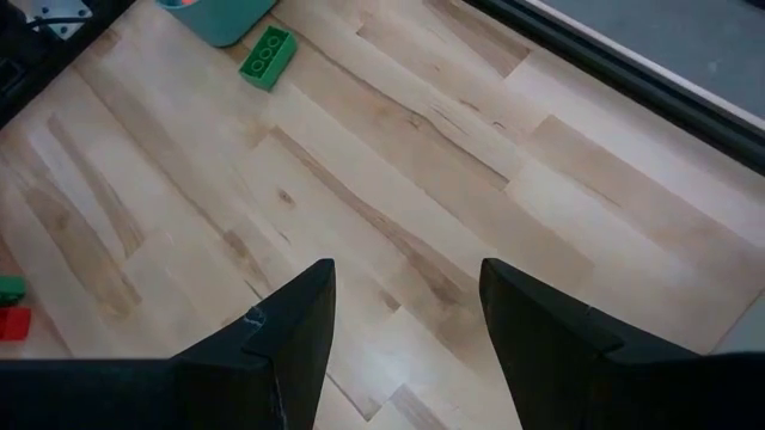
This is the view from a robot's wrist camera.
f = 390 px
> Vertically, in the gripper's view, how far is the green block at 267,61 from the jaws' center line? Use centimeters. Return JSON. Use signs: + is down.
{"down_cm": -6.1}
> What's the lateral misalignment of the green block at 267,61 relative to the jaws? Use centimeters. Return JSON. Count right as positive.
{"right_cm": -13.1}
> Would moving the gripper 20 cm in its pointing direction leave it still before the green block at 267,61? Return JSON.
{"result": true}
